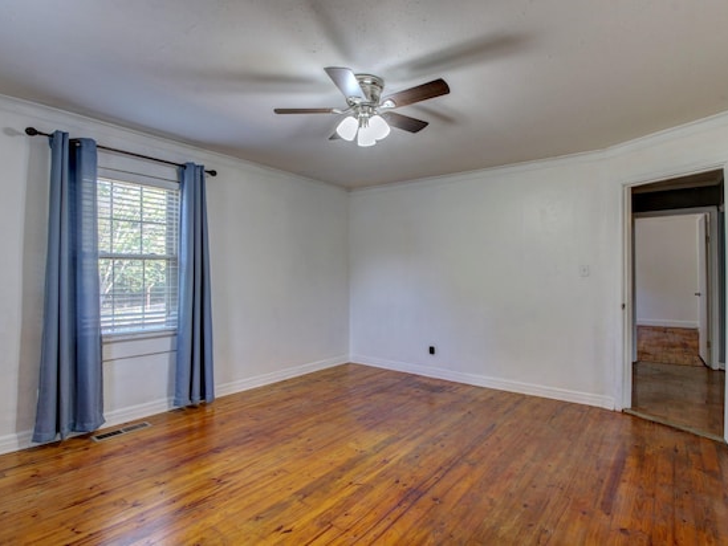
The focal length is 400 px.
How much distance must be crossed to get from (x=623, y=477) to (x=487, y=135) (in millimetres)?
2650

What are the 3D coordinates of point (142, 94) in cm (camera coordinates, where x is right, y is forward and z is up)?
(-147, 275, 119)

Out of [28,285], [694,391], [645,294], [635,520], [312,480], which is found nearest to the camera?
[635,520]

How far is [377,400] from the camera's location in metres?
3.98

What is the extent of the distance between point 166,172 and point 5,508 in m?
2.63

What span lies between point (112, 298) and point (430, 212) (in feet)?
11.1

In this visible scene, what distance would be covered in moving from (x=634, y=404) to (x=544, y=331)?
1.01m

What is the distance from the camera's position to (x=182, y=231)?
3754mm

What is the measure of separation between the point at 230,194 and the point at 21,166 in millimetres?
1654

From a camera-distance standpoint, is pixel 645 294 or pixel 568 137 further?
pixel 645 294

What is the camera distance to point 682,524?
1.97 meters

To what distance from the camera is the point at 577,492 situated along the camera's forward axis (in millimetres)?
2280

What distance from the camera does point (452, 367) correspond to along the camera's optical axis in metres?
4.70

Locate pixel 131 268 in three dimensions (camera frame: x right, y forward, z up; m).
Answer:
(-1.96, 3.50, 0.04)

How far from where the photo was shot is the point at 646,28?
1.87 meters

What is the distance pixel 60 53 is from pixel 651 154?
418 centimetres

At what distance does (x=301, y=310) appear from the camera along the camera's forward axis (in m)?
5.00

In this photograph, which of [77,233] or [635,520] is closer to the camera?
[635,520]

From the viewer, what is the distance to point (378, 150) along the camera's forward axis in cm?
387

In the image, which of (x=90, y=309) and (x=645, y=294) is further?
(x=645, y=294)

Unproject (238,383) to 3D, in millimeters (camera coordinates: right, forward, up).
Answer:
(-1317, 4295, -1162)

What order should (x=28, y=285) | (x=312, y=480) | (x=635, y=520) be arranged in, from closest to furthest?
1. (x=635, y=520)
2. (x=312, y=480)
3. (x=28, y=285)

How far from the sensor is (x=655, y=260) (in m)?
8.88
